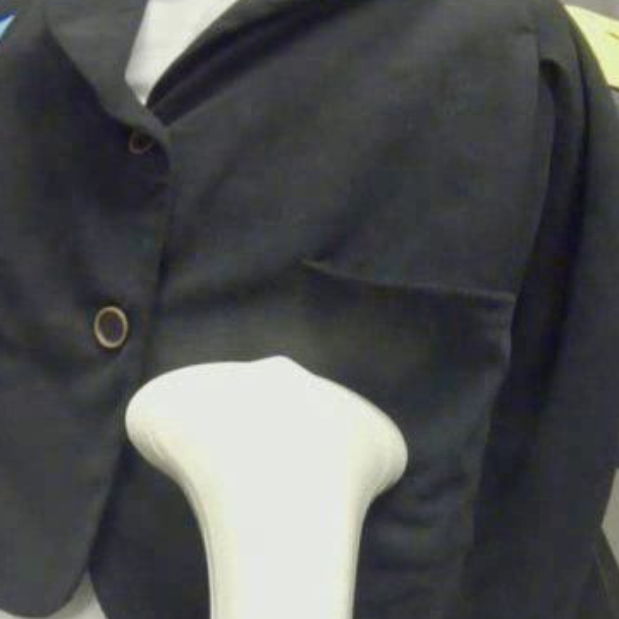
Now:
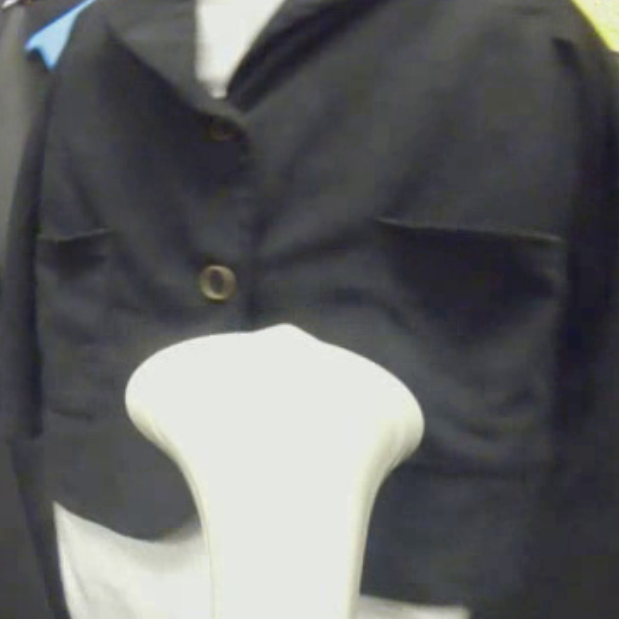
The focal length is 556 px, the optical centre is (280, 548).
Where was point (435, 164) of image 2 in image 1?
[381, 198]
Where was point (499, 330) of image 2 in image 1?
[430, 407]
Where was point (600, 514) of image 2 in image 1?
[523, 598]
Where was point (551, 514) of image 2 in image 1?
[467, 596]
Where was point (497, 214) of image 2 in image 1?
[445, 262]
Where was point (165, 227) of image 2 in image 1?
[58, 257]
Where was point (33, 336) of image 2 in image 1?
out of view
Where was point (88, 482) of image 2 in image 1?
out of view
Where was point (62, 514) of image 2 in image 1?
out of view
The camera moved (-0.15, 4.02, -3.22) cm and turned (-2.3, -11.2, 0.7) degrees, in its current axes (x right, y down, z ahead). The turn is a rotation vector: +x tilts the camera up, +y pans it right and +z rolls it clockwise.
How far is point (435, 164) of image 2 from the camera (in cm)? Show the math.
Same point in image 1: (381, 198)
Lens distortion: too large to triangulate
Depth ≈ 20.4 cm
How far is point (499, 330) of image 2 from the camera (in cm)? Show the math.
Same point in image 1: (430, 407)
Lens distortion: too large to triangulate
Depth ≈ 23.3 cm
